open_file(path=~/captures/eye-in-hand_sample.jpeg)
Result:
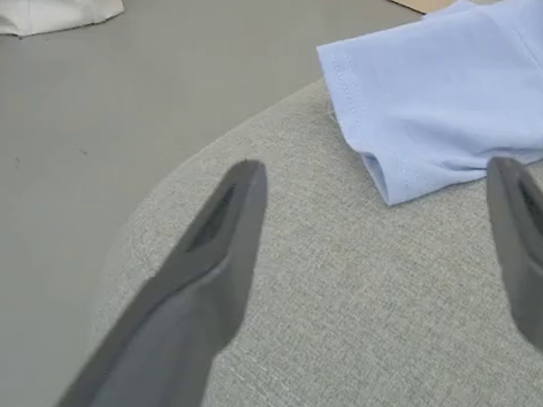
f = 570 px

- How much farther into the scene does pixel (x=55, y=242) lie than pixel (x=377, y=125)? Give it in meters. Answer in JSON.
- {"answer_m": 0.500}
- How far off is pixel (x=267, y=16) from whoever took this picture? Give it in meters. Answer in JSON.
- {"answer_m": 1.306}
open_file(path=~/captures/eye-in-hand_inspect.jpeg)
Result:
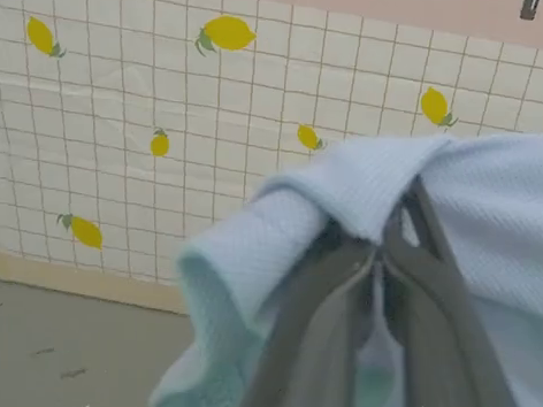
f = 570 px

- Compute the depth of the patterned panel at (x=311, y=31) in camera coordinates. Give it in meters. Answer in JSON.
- {"answer_m": 0.770}
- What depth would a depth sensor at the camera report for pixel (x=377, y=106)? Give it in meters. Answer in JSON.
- {"answer_m": 0.812}
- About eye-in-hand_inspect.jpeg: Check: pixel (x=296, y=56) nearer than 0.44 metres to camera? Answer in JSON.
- {"answer": false}
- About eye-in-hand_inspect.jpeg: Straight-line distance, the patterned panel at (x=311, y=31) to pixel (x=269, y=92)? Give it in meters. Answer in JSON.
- {"answer_m": 0.115}
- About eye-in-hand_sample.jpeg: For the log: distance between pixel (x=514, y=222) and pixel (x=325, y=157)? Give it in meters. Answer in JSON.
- {"answer_m": 0.237}
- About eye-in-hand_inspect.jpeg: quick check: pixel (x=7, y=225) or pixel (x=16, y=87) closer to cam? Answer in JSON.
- {"answer": "pixel (x=16, y=87)"}
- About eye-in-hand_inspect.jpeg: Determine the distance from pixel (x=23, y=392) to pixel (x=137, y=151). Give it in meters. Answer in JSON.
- {"answer_m": 0.420}
